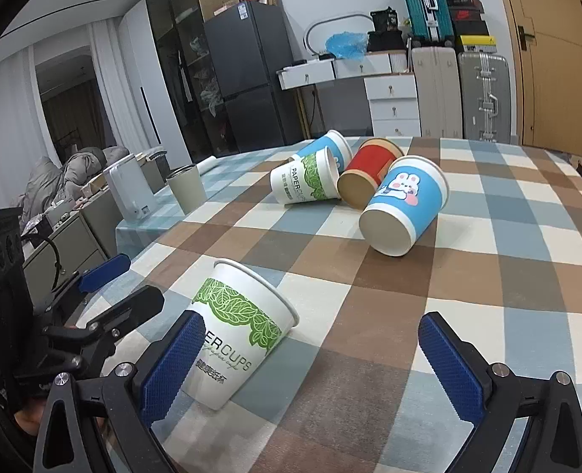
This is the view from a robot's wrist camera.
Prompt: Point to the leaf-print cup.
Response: (241, 331)

